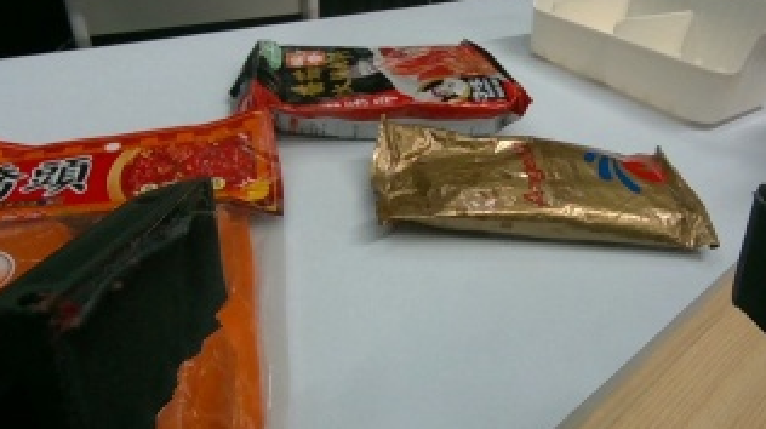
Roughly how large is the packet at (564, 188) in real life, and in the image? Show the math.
True size ≈ 19.1 cm
Opposite edges: (371, 171), (699, 200)
Size in the image = √((699 - 371)² + (200 - 171)²) = 329 px
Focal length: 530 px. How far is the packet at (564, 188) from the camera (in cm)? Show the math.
Distance from the camera = focal length · true size / size in the image = 530 · 19.1 / 329 = 30.8 cm
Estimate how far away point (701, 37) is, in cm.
53.4
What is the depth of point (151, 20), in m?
1.661
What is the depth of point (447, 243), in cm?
28.2
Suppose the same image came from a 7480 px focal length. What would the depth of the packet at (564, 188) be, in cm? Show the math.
Distance from the camera = focal length · true size / size in the image = 7480 · 19.1 / 329 = 434.2 cm
